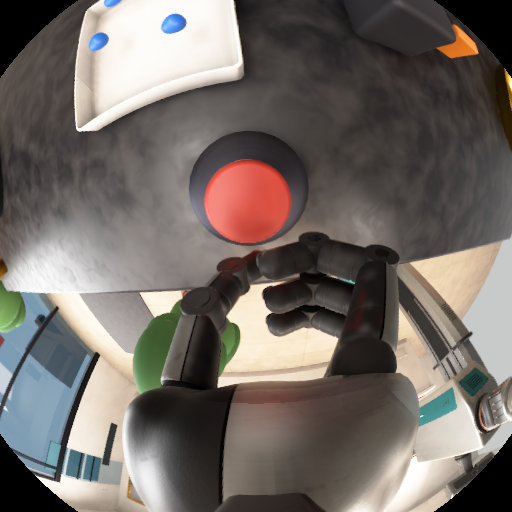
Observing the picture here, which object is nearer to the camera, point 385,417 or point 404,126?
point 385,417

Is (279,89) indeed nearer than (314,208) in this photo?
Yes

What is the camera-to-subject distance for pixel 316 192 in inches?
7.21

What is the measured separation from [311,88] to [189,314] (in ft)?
0.699

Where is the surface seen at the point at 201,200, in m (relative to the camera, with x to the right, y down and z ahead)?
(-0.053, -0.054, 0.172)

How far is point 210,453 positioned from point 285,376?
8.150 feet

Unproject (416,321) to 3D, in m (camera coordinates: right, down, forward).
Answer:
(0.763, 0.312, 0.625)

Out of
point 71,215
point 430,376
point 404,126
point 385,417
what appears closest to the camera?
point 385,417

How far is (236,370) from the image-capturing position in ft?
6.842

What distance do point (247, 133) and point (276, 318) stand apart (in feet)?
0.501

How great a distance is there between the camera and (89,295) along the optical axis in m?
1.407

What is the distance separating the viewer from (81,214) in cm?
18.0

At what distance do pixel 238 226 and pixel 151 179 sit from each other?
11.9 cm

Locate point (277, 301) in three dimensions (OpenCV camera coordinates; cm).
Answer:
(1.1, 2.3, 9.2)

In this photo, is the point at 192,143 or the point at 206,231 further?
the point at 206,231

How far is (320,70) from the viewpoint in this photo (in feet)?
0.370

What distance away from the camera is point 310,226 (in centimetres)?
20.3

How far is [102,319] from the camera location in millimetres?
1604

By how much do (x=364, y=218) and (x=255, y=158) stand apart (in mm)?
145

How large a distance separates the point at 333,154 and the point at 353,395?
19.8 cm

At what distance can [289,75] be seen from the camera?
0.119m

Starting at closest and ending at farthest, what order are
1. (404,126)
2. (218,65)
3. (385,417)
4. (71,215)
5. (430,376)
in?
(385,417) → (218,65) → (404,126) → (71,215) → (430,376)

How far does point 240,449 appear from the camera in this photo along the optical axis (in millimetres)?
18
